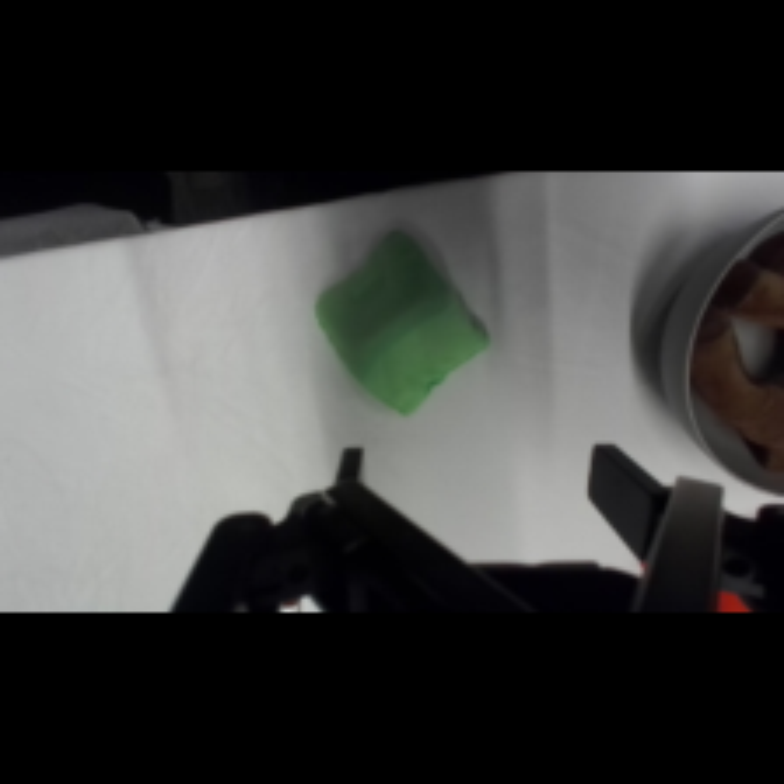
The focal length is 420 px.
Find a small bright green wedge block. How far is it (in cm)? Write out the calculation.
Position in the image: (400, 323)
Edge pixels: (355, 273), (443, 377)
Span in the image = √((443 − 355)² + (377 − 273)²) = 136 px
Physical span ≈ 9.0 cm
Distance from the camera = focal length × physical span / span in the image = 420 × 9.0 / 136 = 27.8 cm
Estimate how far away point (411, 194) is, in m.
0.27
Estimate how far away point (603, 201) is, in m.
0.27
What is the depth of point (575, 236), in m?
0.27
